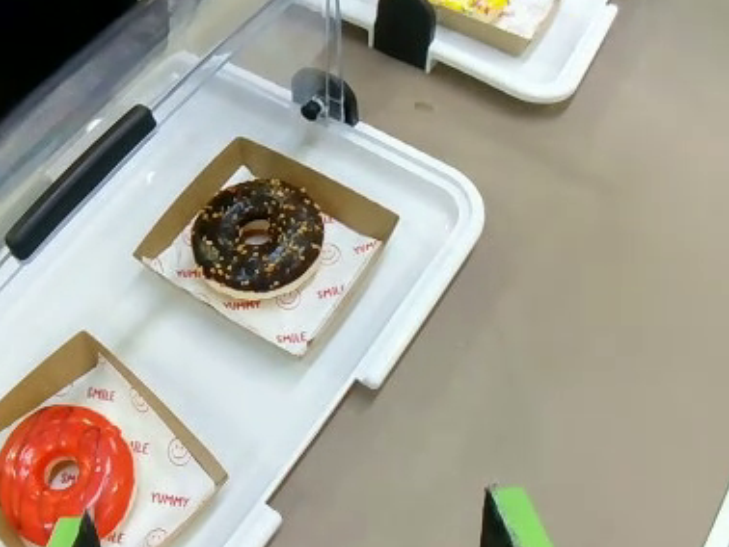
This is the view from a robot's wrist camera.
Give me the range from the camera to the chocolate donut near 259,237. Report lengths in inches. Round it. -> It's about 19 inches away.
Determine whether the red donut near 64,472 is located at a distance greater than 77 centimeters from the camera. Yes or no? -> no
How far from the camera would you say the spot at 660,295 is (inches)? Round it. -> Depth: 20 inches.
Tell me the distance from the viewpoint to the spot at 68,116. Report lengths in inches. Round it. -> Close to 13 inches.
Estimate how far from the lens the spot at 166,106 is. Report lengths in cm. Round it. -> Approximately 34 centimeters.
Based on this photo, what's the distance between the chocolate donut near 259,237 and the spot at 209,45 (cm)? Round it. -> Looks like 16 centimeters.
